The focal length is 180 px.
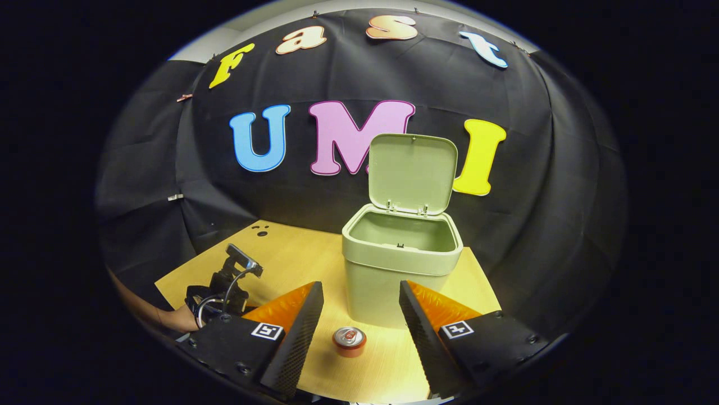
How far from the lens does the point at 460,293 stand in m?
0.43

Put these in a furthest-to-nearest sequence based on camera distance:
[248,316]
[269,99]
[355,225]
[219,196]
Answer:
[219,196], [269,99], [355,225], [248,316]

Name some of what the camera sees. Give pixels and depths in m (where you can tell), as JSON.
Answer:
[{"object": "bin", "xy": [401, 264], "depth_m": 0.239}, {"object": "pop can", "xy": [349, 341]}, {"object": "desktop", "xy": [297, 259], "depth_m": 0.613}]

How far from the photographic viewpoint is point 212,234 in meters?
0.80

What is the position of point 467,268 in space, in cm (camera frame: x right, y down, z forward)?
(39.9, 25.3, 55.1)

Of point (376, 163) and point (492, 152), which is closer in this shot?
point (376, 163)

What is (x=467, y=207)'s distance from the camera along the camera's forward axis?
22.53 inches

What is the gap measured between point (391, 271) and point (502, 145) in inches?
22.74

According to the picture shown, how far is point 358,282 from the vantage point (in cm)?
28.6

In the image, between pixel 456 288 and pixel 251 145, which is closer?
pixel 456 288

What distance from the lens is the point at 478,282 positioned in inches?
18.39

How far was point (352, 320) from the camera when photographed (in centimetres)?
36.2

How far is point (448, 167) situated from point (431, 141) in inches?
2.83

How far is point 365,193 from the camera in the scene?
63.4 cm

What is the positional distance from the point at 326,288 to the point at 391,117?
24.05 inches

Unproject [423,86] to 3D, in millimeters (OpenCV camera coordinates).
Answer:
(196, -426, 408)

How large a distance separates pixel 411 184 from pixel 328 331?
1.416 feet

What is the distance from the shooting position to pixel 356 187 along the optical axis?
62.9 cm
